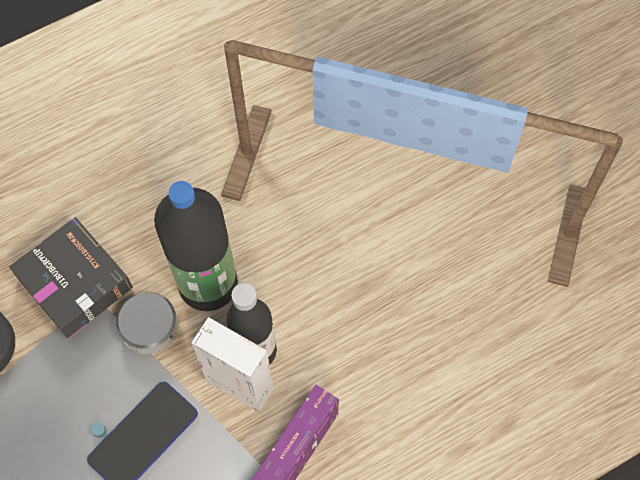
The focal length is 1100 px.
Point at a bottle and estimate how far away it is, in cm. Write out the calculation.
Location: (196, 246)
Edge pixels: (165, 255), (227, 235)
Size in pixels = sqrt((227 - 165)^2 + (255 - 235)^2) = 65 px
Physical size ≈ 8.4 cm
Depth = focal length * physical size / size in pixels = 1100 * 8.4 / 65 = 142.2 cm
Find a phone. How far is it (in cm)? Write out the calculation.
Location: (143, 434)
Edge pixels: (124, 419), (161, 454)
Size in pixels = sqrt((161 - 124)^2 + (454 - 419)^2) = 51 px
Physical size ≈ 7.2 cm
Depth = focal length * physical size / size in pixels = 1100 * 7.2 / 51 = 155.3 cm
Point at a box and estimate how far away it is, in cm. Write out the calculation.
Location: (71, 277)
Edge pixels: (44, 241), (100, 312)
Size in pixels = sqrt((100 - 44)^2 + (312 - 241)^2) = 90 px
Physical size ≈ 13.2 cm
Depth = focal length * physical size / size in pixels = 1100 * 13.2 / 90 = 161.3 cm
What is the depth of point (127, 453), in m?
1.508
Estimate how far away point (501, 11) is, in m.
1.792
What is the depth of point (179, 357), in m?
1.571
